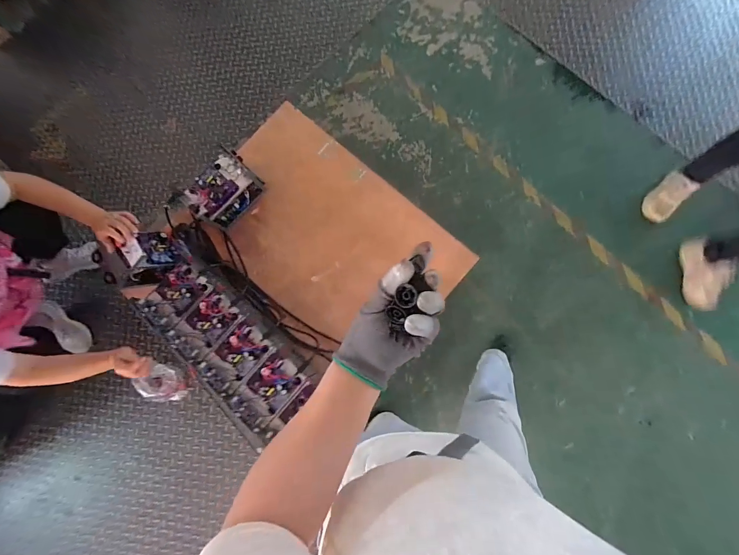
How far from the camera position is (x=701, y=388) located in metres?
1.17

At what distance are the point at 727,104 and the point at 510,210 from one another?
3.028 feet

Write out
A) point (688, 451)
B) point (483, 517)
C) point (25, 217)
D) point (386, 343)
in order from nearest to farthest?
point (483, 517)
point (386, 343)
point (25, 217)
point (688, 451)

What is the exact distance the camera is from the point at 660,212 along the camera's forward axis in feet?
3.91

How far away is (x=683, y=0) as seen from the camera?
53.98 inches

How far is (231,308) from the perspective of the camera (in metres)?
1.05

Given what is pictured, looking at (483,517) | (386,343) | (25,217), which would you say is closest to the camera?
(483,517)

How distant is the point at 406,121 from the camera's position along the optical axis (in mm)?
1396

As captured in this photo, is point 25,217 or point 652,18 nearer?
point 25,217

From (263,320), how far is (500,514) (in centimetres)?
96.4

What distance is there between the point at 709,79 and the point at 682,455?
56.70 inches

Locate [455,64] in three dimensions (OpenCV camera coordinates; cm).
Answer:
(36.4, -90.2, 141.9)

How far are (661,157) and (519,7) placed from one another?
0.84 m

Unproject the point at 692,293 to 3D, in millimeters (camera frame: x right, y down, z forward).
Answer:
(1151, 56, 1192)

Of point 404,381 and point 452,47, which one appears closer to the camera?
point 404,381

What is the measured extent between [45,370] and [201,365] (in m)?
0.51

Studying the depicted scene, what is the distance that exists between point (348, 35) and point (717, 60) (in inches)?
58.87

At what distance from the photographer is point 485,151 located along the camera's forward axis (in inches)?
52.78

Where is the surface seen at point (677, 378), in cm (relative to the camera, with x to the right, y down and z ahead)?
(108.6, 35.7, 117.7)

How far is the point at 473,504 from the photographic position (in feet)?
0.71

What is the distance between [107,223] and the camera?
96.8 cm

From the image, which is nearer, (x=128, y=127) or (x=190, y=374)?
(x=190, y=374)

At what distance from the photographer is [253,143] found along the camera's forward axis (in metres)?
1.27
